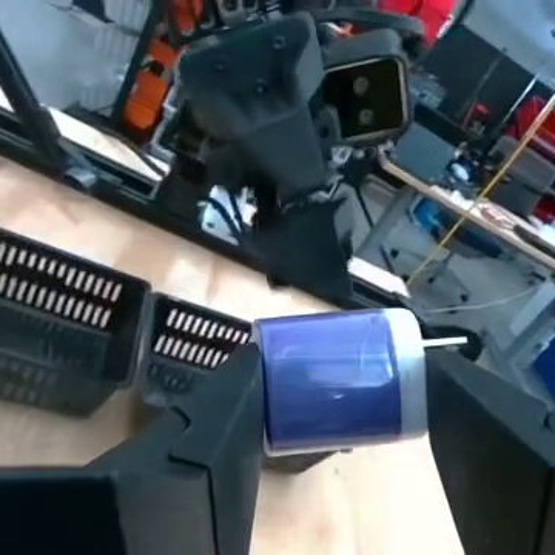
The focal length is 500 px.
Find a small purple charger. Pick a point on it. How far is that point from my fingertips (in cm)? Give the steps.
Where the fingertips would meet: at (342, 365), depth ≈ 10.9 cm
Small purple charger: at (336, 378), depth ≈ 8.5 cm
Ahead = object depth - fingertip depth = 8.5 - 10.9 = -2.4 cm
Right of the fingertips ≈ -0.3 cm
Down from the fingertips ≈ -0.2 cm
Straight-line distance = √(ahead² + right² + down²) = √((-2.4)² + (-0.3)² + (-0.2)²) = 2.4 cm
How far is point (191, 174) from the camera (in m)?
0.54
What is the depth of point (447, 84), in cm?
428.1
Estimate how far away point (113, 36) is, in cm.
245.7
